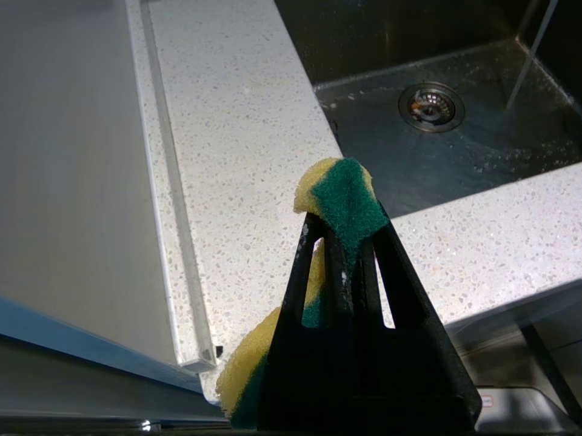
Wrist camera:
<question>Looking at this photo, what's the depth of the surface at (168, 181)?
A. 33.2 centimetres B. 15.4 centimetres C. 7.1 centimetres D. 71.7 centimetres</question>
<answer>A</answer>
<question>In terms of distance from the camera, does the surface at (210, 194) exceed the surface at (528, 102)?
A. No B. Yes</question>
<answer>A</answer>
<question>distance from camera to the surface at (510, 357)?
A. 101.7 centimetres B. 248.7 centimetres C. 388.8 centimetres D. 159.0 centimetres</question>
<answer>A</answer>
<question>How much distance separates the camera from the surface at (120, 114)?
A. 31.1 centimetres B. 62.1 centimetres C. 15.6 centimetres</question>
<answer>A</answer>
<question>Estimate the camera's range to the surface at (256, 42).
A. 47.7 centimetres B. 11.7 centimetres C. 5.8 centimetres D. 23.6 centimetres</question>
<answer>A</answer>
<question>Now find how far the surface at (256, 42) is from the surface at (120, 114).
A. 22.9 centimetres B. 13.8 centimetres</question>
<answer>A</answer>
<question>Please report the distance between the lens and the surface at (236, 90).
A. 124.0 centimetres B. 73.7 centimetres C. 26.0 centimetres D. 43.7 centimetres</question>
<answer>D</answer>
